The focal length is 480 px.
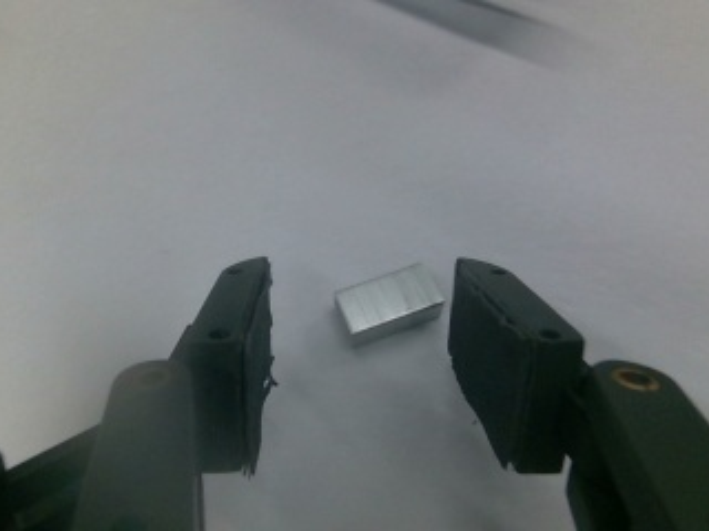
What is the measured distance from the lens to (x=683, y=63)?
17.6 cm

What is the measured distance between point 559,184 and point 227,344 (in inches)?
4.58

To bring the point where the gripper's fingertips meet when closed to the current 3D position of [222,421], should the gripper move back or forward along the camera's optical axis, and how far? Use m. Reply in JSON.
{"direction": "back", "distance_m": 0.042}

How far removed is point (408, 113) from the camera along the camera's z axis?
164 millimetres

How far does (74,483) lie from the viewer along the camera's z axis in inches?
2.33

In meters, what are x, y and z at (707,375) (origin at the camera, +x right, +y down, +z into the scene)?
(0.081, 0.025, 0.116)

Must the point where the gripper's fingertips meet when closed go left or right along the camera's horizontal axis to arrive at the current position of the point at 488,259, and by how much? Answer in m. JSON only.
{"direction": "right", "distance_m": 0.036}

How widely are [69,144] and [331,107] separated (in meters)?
0.091

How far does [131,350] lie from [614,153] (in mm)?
151

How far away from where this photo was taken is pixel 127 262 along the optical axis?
0.133 meters

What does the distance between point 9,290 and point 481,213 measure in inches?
5.33

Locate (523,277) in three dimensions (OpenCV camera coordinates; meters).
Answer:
(0.044, 0.003, 0.130)

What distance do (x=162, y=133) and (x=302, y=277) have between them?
0.077 m

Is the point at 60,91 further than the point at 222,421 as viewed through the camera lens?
Yes

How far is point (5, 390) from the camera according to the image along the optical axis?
0.368 feet

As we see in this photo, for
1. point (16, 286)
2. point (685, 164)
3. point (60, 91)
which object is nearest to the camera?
point (16, 286)

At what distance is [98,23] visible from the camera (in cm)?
19.7

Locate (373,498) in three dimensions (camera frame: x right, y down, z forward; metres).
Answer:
(0.004, 0.049, 0.101)

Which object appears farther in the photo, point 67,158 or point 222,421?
point 67,158

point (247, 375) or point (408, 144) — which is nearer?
point (247, 375)

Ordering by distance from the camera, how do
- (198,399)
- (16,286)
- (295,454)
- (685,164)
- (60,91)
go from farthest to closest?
(60,91) → (685,164) → (16,286) → (295,454) → (198,399)

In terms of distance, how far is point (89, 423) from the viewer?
0.108 metres

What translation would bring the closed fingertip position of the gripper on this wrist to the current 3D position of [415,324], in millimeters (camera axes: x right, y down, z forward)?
(15, 8, 9)

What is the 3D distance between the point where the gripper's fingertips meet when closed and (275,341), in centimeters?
2.5

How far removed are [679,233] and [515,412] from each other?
3.82 inches

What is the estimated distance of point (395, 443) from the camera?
0.352 feet

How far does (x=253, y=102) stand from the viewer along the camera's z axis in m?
0.168
